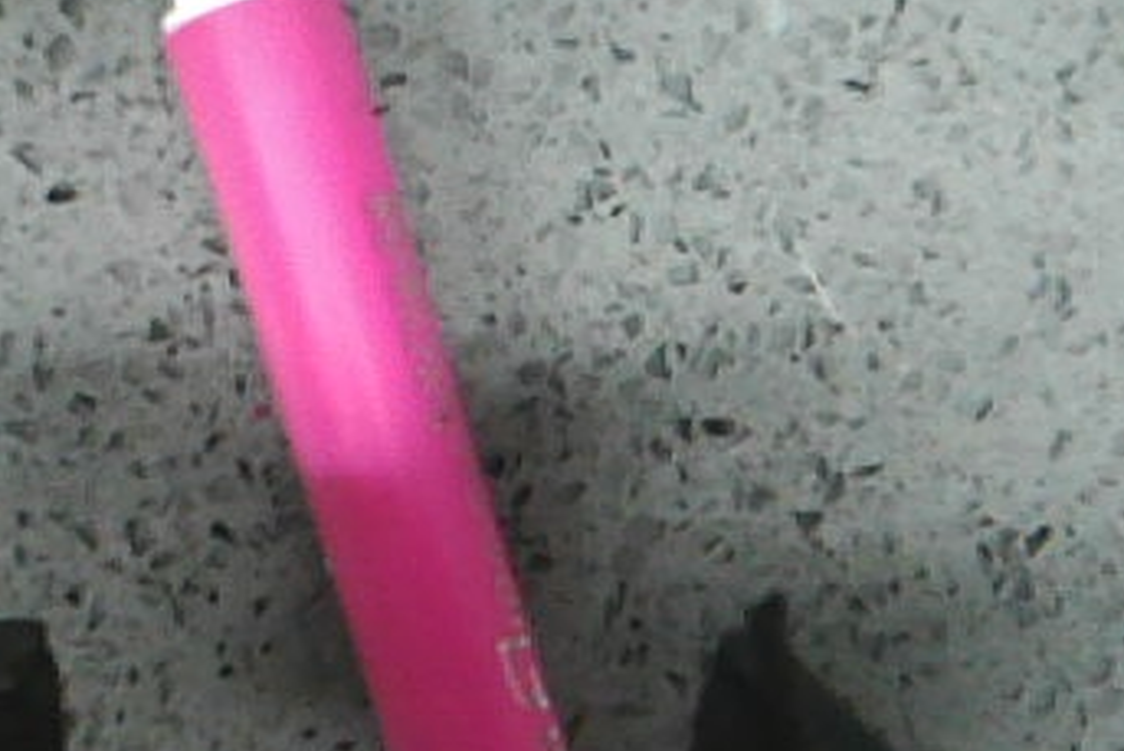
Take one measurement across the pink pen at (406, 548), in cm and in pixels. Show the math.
True span ≈ 1.5 cm
Edge pixels: (331, 572), (497, 521)
Apparent span = √((497 − 331)² + (572 − 521)²) = 174 px
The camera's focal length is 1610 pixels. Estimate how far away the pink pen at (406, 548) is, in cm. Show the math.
Depth = focal length × true span / apparent span = 1610 × 1.5 / 174 = 13.9 cm
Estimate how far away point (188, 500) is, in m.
0.15
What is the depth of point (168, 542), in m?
0.15
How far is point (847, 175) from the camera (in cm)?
15.5
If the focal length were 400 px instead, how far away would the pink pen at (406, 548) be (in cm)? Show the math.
Depth = focal length × true span / apparent span = 400 × 1.5 / 174 = 3.4 cm
